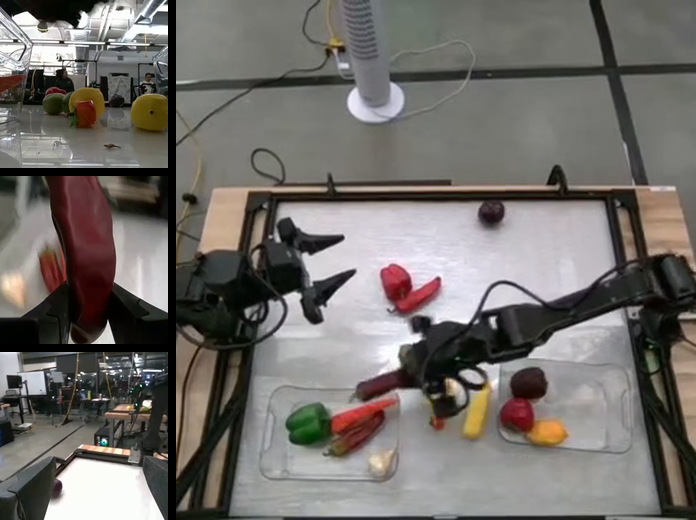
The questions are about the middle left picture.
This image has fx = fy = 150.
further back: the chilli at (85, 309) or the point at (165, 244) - the point at (165, 244)
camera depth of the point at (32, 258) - 30.5 centimeters
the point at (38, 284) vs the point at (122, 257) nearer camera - the point at (38, 284)
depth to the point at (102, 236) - 7.4 centimeters
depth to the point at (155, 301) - 27.2 centimeters
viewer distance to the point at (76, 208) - 6.9 centimeters
